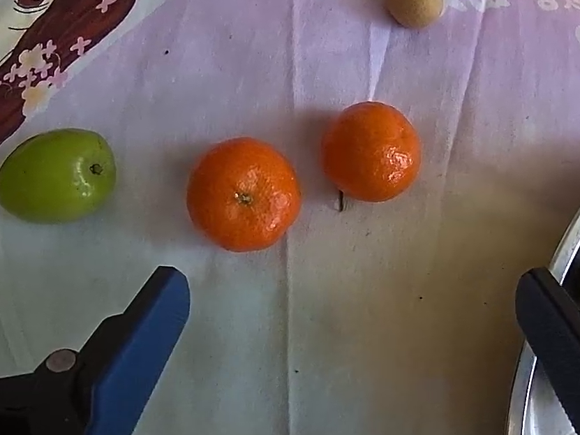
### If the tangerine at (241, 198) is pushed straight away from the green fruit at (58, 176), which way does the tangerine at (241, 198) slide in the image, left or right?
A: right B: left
A: right

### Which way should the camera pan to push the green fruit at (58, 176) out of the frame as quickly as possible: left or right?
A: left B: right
B: right

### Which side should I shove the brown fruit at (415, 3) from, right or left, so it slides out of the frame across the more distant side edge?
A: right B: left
A: right

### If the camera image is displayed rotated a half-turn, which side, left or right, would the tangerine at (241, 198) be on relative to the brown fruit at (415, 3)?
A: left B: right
B: right

